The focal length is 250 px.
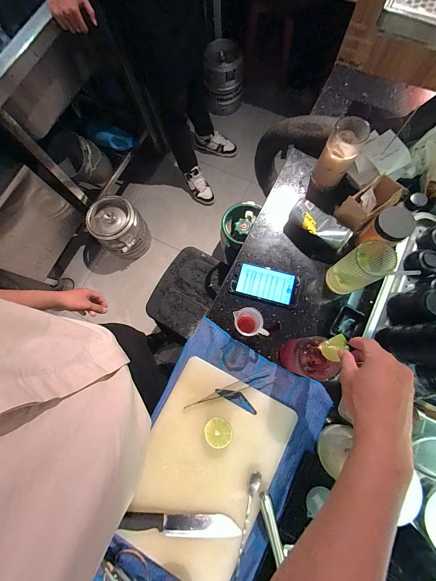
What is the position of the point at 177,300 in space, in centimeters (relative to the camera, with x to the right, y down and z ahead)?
(-15.2, 3.6, 91.1)

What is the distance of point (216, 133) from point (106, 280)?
3.387 ft

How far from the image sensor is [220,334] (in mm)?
530

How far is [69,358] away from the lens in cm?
32.1

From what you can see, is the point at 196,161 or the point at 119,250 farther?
the point at 196,161

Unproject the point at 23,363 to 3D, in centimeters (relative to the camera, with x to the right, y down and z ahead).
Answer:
(-20.4, 7.6, 25.8)

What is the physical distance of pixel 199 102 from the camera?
1340mm

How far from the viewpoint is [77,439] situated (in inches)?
9.89

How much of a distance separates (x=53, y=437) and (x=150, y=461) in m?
0.295

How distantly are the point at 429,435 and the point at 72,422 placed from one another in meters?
0.473

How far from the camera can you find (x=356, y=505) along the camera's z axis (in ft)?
0.730

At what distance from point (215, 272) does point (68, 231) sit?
801mm

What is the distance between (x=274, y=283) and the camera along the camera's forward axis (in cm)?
54.5

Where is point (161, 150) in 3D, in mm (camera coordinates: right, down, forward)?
(-337, -840, 1463)

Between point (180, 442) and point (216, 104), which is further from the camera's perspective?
point (216, 104)

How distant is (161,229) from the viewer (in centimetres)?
142.4

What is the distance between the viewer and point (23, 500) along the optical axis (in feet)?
0.601

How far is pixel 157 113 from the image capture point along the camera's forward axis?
1332 millimetres

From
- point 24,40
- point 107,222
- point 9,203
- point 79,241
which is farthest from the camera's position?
point 79,241

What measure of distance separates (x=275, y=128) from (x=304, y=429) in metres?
0.727

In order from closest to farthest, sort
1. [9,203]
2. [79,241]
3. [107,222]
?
[9,203] < [107,222] < [79,241]

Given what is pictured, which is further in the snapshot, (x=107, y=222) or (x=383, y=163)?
(x=107, y=222)

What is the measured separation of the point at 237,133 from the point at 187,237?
0.674 metres
